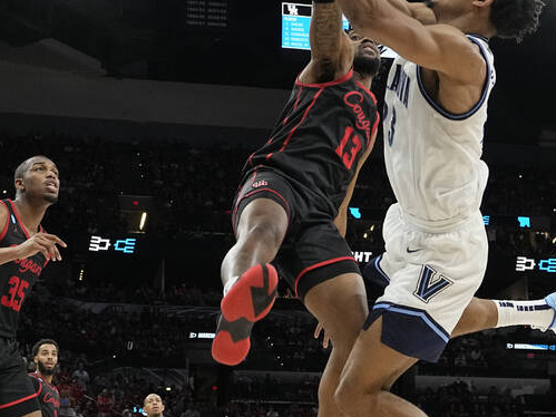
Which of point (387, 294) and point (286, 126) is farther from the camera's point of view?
point (286, 126)

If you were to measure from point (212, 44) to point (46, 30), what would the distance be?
6.43m

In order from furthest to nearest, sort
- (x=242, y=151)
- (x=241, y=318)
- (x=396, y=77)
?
(x=242, y=151) → (x=396, y=77) → (x=241, y=318)

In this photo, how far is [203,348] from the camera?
1322 inches

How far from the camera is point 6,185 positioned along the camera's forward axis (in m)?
31.7

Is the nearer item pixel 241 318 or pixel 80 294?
pixel 241 318

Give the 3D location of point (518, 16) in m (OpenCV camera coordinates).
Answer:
(0.98, -0.79, 4.50)

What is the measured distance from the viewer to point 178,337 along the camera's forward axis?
32.3 m

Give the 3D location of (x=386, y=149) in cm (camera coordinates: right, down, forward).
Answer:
(46, -25, 466)

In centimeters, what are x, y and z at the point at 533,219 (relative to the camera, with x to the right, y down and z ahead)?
(836, 35, 3634)

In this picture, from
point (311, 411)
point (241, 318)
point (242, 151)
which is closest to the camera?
point (241, 318)

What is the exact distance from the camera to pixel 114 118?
3648cm

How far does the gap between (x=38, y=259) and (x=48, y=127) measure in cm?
2973

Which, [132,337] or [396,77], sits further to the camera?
[132,337]

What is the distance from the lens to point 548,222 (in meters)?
36.6

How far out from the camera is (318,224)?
491cm

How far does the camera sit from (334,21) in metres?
4.96

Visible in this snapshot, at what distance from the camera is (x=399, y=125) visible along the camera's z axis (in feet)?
14.8

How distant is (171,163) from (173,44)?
612 centimetres

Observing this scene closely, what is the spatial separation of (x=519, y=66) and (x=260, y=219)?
30688 millimetres

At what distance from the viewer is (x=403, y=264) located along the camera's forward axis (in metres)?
4.33

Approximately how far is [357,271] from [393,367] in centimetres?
71

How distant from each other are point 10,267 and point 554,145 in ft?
118
